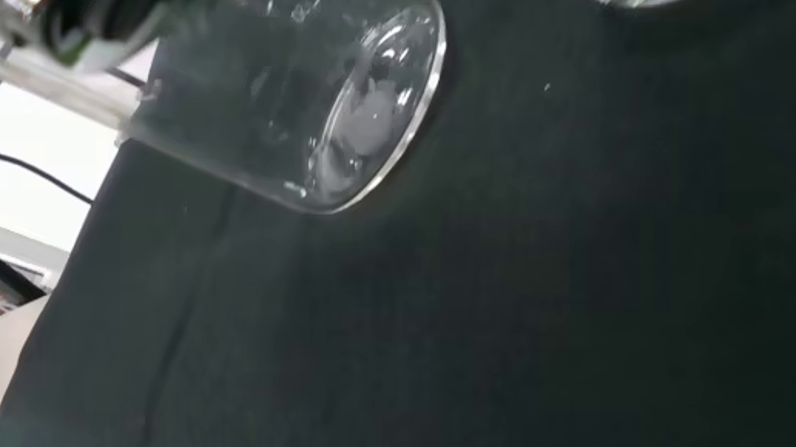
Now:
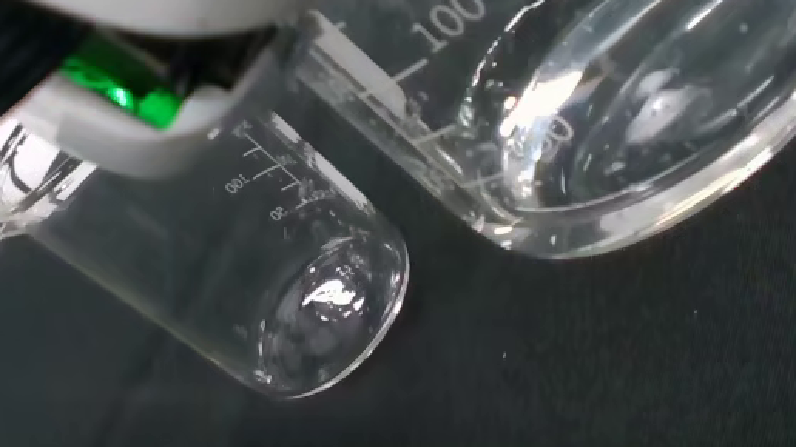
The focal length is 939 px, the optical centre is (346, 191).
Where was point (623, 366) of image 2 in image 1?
[683, 45]
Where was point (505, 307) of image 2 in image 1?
[546, 32]
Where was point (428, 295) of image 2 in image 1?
[466, 52]
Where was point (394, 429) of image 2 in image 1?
[437, 207]
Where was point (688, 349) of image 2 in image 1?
out of view
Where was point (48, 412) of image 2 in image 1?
[151, 290]
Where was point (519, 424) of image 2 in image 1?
[565, 158]
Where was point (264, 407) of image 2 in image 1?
[319, 227]
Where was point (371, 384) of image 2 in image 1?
[413, 168]
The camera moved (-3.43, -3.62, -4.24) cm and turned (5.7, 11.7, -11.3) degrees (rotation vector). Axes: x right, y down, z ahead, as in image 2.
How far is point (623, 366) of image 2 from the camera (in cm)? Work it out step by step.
Same point in image 1: (683, 45)
Lens distortion: small
Corrected for the turn = (683, 45) rotated by (-5.7, -11.7, 11.3) degrees = (490, 191)
Parallax in y = 191 - 366 = -175 px
Pixels from centre = 191 - 191 = 0 px
Depth = (focal length * move down - pixels from centre * move ahead) / parallax = (939 * (-3.62) - 0 * (-4.24)) / (-175) = (-3399.18 - 0) / (-175) = -3399.18 / (-175) = 19.4 cm
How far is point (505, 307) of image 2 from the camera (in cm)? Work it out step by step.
Same point in image 1: (546, 32)
Lens distortion: small
Corrected for the turn = (546, 32) rotated by (-5.7, -11.7, 11.3) degrees = (368, 151)
Parallax in y = 151 - 307 = -156 px
Pixels from centre = 151 - 191 = -40 px
Depth = (focal length * move down - pixels from centre * move ahead) / parallax = (939 * (-3.62) - (-40) * (-4.24)) / (-156) = (-3399.18 - 169.6) / (-156) = -3568.78 / (-156) = 22.9 cm
